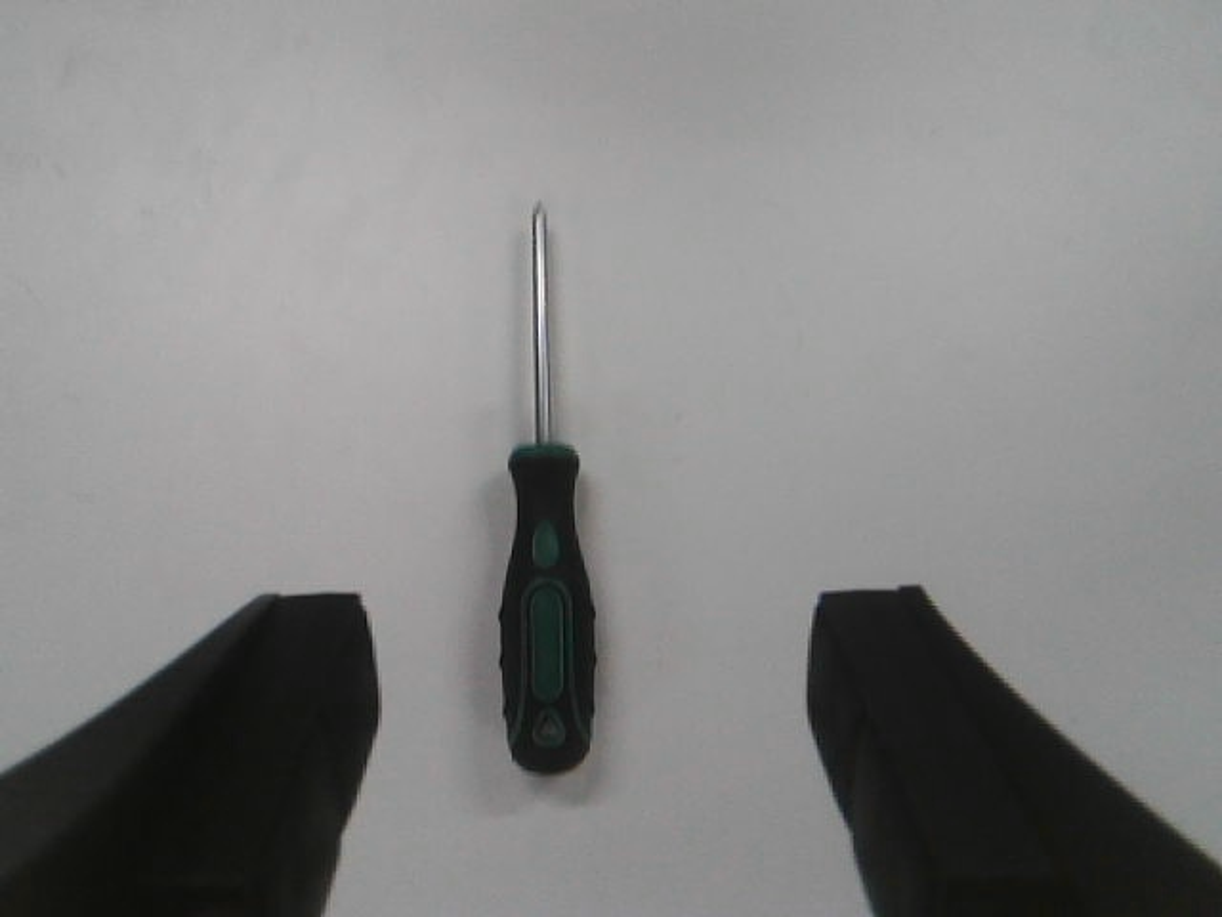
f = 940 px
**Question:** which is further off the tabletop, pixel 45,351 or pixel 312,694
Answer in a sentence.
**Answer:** Pixel 312,694 is higher.

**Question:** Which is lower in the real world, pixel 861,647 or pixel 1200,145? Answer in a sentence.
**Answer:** Pixel 1200,145 is lower.

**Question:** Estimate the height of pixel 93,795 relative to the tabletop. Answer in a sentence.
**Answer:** Its height is 26.5 centimetres.

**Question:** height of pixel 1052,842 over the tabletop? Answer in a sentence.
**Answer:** Its height is 26.6 centimetres.

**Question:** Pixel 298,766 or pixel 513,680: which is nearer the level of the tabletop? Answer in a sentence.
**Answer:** It's pixel 513,680.

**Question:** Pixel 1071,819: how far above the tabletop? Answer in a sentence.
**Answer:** Its height is 26.5 centimetres.

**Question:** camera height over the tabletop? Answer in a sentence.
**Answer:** The camera is at 34.2 centimetres.

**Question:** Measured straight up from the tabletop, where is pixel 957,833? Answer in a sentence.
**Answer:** Its height is 26.3 centimetres.

